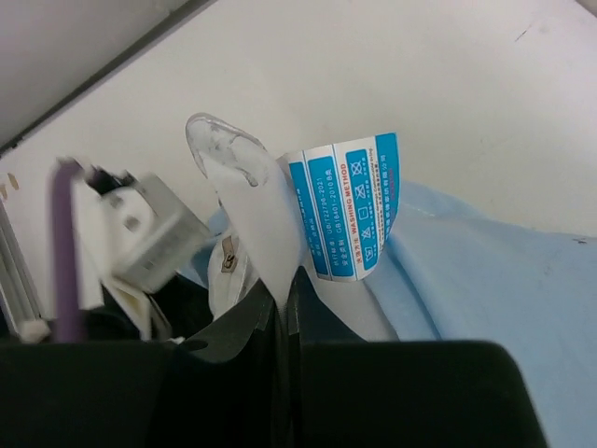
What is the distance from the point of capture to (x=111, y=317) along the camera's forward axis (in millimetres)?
198

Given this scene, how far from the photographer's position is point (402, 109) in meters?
0.40

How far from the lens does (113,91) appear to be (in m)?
0.49

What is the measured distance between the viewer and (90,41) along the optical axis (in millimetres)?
540

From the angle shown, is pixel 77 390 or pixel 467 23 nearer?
pixel 77 390

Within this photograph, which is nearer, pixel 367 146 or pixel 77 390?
pixel 77 390

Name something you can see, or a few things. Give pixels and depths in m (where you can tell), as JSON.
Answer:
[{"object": "blue tag", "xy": [350, 210], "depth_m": 0.132}, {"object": "purple cable", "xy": [65, 243]}]

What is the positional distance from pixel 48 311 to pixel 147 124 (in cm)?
25.6

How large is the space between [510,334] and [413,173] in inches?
6.95

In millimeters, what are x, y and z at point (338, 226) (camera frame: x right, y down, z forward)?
(14, 0, 133)

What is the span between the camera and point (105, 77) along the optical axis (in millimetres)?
522

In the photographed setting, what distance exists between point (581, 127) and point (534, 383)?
0.817 ft

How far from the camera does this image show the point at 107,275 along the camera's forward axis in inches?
6.45

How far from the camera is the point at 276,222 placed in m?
0.14

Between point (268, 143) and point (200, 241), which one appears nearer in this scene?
point (200, 241)

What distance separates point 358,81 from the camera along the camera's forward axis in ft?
1.37

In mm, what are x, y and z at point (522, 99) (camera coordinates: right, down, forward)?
(230, -131, 377)

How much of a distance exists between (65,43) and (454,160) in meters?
0.55
